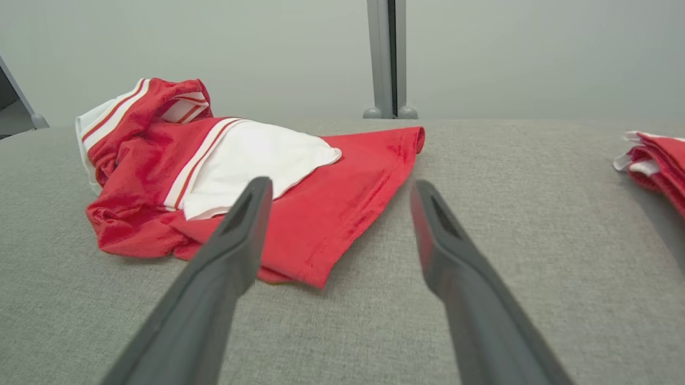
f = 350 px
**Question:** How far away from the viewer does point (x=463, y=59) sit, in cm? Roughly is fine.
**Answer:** 60 cm

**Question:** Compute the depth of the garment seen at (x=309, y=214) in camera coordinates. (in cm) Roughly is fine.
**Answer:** 23 cm

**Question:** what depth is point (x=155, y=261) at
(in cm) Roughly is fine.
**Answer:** 25 cm

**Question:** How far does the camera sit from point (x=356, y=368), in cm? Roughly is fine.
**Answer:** 18 cm

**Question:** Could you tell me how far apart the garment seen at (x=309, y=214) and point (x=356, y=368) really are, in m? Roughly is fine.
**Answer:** 0.09 m

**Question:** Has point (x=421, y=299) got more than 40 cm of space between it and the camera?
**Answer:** No

